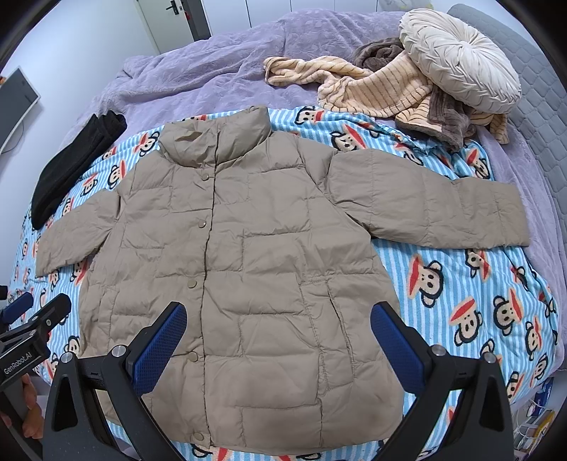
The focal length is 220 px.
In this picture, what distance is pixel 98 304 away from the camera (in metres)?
0.278

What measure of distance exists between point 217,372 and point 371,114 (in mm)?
593

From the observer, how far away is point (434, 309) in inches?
10.02

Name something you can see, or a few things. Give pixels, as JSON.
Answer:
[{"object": "monkey-print blanket", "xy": [460, 283]}, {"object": "round pleated cushion", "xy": [460, 57]}, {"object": "door", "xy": [184, 17]}, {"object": "grey padded headboard", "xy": [524, 82]}]

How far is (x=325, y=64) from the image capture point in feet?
1.354

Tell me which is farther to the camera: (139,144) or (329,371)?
(139,144)

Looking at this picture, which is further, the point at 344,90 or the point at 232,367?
the point at 344,90

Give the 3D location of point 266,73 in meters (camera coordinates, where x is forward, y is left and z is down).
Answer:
(0.498, 0.031, -0.492)

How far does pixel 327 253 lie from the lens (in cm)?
28.7

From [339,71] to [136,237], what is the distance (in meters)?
0.609

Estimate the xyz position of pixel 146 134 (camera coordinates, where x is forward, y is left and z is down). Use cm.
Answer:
(45.4, 35.6, -28.7)

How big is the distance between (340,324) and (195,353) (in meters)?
0.196

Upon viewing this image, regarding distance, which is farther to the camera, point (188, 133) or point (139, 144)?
point (139, 144)

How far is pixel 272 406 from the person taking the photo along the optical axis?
210 mm

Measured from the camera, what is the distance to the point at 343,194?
31.6 cm

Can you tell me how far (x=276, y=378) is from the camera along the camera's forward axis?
22.7cm

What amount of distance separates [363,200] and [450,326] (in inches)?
9.96

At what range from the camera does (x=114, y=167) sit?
1.438ft
